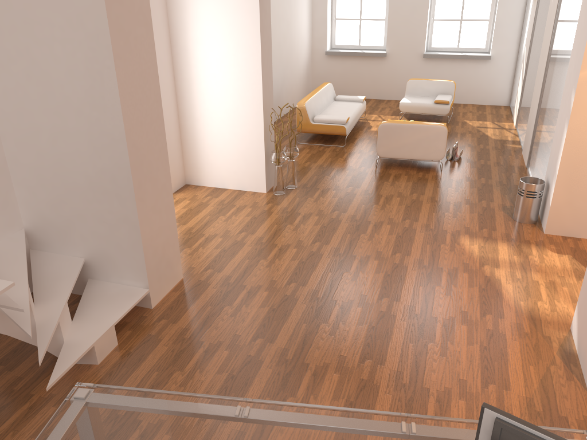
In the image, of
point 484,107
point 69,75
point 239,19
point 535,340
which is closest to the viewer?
point 69,75

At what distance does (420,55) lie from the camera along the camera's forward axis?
35.1ft

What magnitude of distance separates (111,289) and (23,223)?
0.93 m

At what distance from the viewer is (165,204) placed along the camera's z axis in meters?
4.10

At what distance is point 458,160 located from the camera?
742cm

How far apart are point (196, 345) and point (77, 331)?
2.73ft

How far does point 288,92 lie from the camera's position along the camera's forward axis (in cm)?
1018

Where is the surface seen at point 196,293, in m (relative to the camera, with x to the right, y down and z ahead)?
(-0.82, 0.62, 4.29)

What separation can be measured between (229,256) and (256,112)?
1937 mm

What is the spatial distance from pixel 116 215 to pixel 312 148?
15.3 ft

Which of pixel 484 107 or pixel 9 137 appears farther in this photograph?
pixel 484 107

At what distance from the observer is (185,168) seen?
21.5 ft

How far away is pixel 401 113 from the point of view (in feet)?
33.2

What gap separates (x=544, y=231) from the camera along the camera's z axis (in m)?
5.22

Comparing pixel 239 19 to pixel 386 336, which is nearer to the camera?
pixel 386 336

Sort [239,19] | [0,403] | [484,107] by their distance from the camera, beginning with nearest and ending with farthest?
[0,403] → [239,19] → [484,107]

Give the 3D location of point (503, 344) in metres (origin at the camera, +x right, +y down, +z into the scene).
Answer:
(1.51, 0.89, 3.64)

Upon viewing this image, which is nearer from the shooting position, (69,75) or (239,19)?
(69,75)

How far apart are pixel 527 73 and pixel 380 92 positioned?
3.49 metres

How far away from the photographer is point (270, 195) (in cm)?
626

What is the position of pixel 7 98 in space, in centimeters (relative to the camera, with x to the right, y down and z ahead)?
(-207, -88, 368)

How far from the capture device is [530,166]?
6.83 m

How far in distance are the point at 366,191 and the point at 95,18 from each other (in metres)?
3.93
